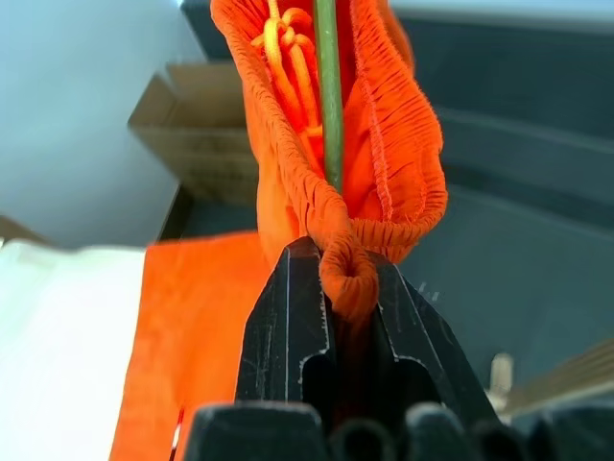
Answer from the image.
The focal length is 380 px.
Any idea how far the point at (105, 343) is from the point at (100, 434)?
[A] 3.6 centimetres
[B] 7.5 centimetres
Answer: B
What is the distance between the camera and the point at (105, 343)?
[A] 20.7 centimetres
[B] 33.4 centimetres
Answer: B
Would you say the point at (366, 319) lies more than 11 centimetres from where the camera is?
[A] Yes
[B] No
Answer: B
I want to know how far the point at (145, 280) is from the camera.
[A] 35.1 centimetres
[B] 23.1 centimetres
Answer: A
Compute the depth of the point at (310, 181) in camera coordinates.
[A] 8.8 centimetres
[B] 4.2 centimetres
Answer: A
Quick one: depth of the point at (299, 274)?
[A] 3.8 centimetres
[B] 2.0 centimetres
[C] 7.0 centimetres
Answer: C
